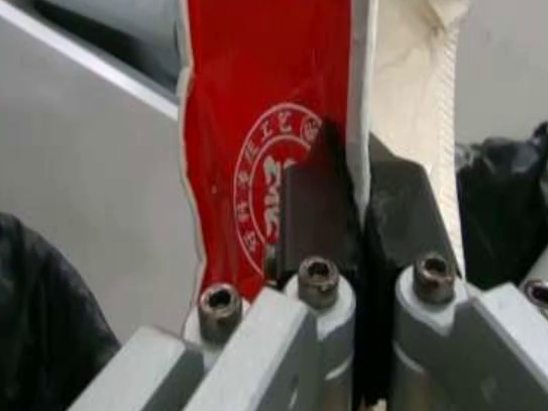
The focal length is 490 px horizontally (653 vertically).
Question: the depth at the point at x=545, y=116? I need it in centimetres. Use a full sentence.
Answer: Looking through the camera, the point at x=545, y=116 is about 122.1 centimeters away.

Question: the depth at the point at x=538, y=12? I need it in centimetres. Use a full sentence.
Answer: Looking through the camera, the point at x=538, y=12 is about 132.2 centimeters away.

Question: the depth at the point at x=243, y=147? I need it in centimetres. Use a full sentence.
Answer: Looking through the camera, the point at x=243, y=147 is about 14.0 centimeters away.

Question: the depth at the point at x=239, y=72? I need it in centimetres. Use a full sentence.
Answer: Looking through the camera, the point at x=239, y=72 is about 13.9 centimeters away.

